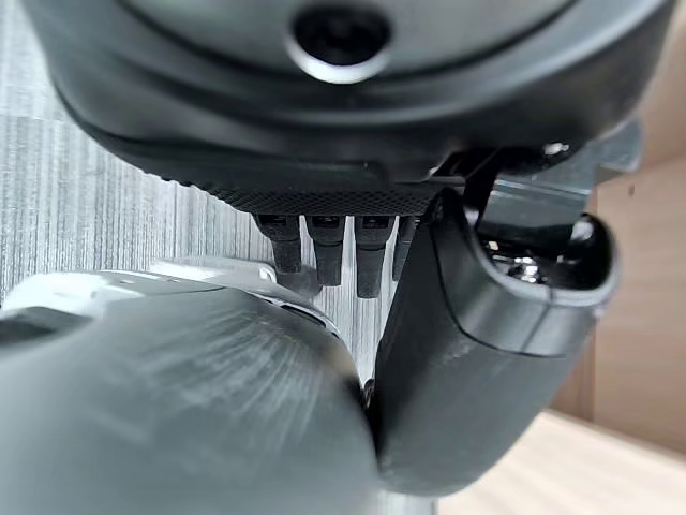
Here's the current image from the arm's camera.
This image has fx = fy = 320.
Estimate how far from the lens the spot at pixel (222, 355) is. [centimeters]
Around 7.4 cm.
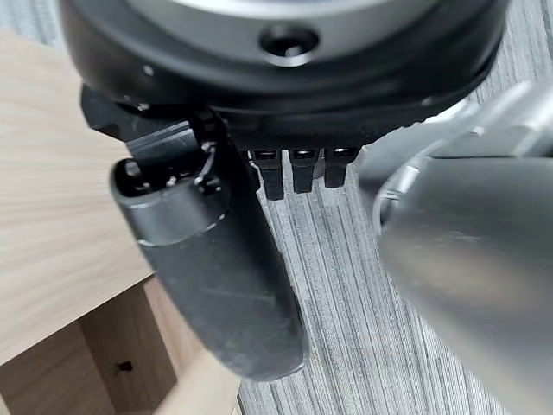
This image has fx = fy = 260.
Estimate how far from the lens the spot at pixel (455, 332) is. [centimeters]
Around 9.7 cm.
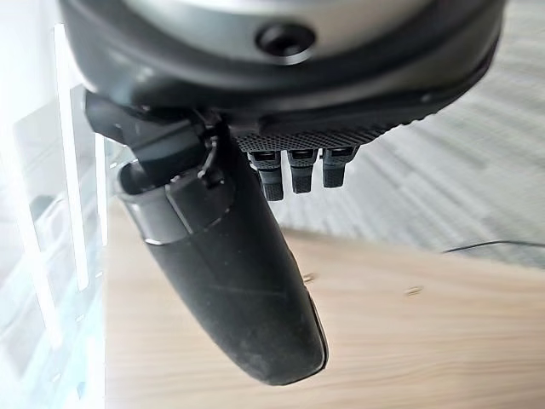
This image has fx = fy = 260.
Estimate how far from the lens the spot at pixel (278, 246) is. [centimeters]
Around 7.4 cm.
